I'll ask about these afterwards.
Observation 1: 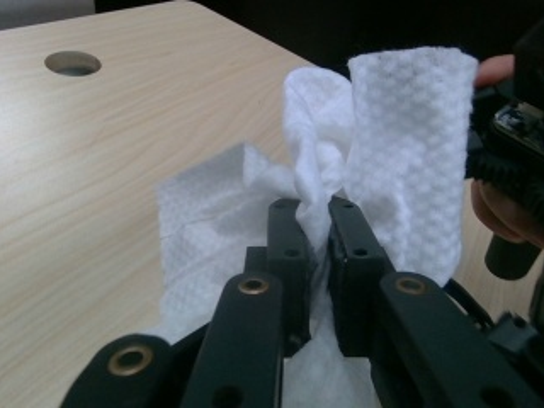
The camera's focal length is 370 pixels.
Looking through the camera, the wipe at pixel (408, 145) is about 3.9 inches away.
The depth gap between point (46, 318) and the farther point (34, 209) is 1.7 inches.
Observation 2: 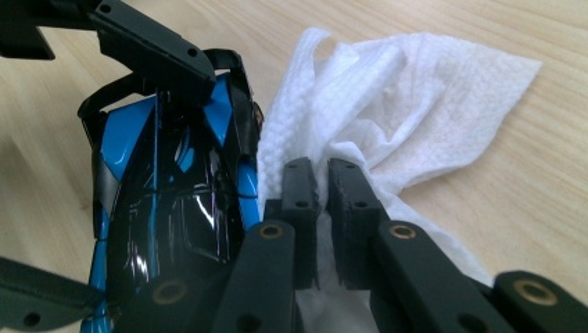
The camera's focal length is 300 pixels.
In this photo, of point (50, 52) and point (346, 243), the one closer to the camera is point (346, 243).
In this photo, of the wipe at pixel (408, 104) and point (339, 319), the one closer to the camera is point (339, 319).
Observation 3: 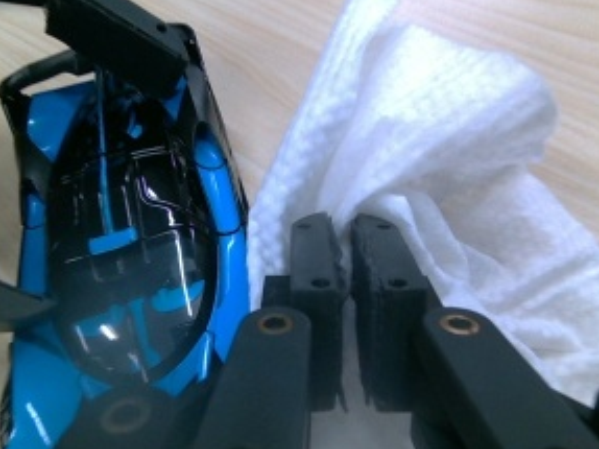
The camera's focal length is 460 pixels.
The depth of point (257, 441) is 1.8 inches.
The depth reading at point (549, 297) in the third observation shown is 3.6 inches.
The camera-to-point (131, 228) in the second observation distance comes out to 3.5 inches.
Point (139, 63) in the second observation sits 3.8 inches from the camera.
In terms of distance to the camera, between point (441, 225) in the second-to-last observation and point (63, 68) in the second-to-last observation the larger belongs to point (63, 68) in the second-to-last observation.
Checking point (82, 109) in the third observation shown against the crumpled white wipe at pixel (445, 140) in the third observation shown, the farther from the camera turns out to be point (82, 109) in the third observation shown.
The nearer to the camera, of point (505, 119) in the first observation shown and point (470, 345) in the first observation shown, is point (470, 345) in the first observation shown.
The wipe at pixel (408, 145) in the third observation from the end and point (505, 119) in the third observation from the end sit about 2.9 inches from each other.
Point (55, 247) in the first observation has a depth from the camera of 8.9 inches.
